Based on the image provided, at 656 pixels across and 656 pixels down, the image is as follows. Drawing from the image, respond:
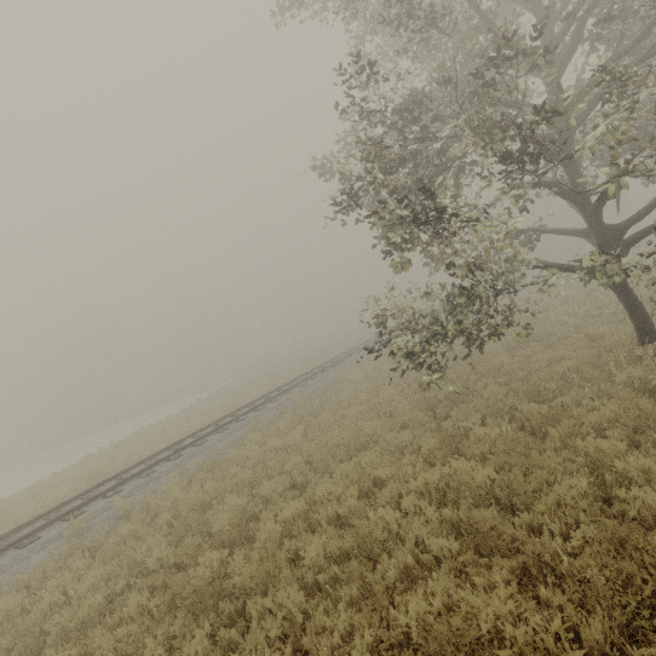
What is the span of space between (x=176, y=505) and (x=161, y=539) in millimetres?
1872

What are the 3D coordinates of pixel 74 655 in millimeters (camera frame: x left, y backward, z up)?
(3880, -5922, -4969)

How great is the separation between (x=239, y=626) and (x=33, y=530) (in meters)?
9.01

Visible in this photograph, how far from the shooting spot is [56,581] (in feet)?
26.0

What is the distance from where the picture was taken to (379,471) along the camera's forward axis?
27.0 feet

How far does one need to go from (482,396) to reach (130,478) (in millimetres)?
11798

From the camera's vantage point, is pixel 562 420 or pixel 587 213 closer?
pixel 562 420

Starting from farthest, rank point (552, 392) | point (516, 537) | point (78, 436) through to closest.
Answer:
point (78, 436), point (552, 392), point (516, 537)

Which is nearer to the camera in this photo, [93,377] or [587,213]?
[587,213]

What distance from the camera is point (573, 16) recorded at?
323 inches

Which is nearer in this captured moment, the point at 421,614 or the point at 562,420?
the point at 421,614

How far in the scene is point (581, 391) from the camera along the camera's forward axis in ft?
30.0

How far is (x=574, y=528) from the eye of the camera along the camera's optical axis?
16.3 feet

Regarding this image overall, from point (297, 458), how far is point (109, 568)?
4669mm

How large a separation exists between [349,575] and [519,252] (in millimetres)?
7145

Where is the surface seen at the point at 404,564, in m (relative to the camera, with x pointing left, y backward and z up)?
(-1.04, -5.62, -3.27)

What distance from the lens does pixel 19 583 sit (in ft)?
28.5

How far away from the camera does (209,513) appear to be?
30.4 feet

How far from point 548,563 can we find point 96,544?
10330 millimetres

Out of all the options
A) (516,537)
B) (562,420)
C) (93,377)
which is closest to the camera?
(516,537)

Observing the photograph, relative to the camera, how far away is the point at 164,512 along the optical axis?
417 inches

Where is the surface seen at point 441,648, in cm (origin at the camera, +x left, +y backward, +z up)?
(-106, -395, -306)
